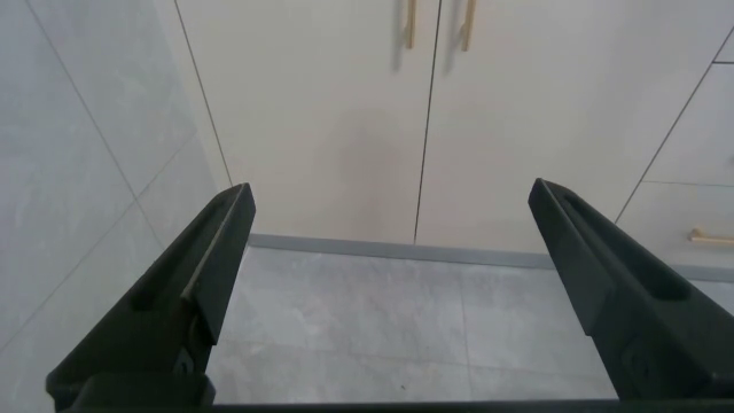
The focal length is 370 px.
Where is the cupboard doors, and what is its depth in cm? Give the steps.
Position in the image: (343, 103)
Edges: (216, 121), (426, 121)
Apparent span = 426 - 216 = 210 px
True span ≈ 40.1 cm
Distance from the camera = focal length · true span / apparent span = 370 · 40.1 / 210 = 70.7 cm
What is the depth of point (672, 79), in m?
0.594
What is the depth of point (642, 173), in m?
0.727
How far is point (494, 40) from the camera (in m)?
0.582
